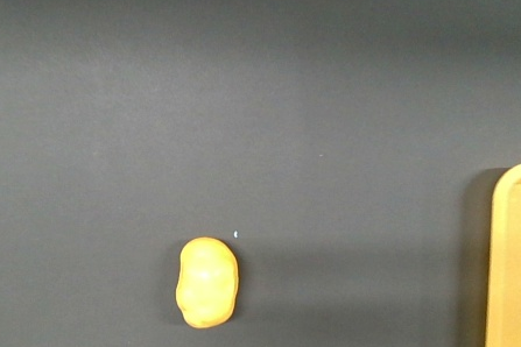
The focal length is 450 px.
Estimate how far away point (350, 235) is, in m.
0.495
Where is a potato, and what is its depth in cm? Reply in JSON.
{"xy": [208, 282], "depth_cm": 45.0}
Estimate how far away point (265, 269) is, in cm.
50.2
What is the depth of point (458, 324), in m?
0.507
